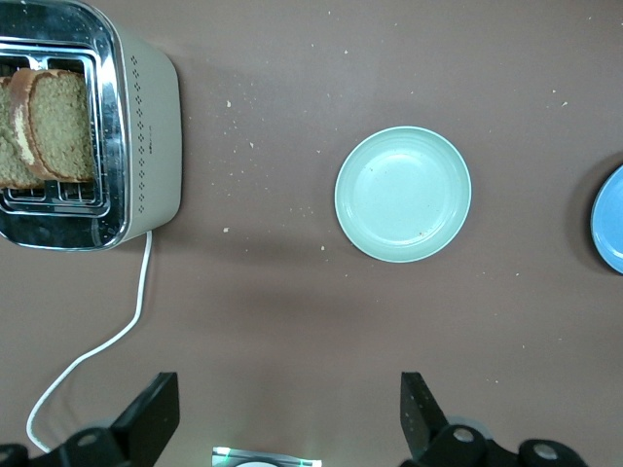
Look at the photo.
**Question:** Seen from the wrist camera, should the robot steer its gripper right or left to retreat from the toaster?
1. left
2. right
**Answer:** 2

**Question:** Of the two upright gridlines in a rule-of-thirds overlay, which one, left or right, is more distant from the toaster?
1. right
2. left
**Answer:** 1

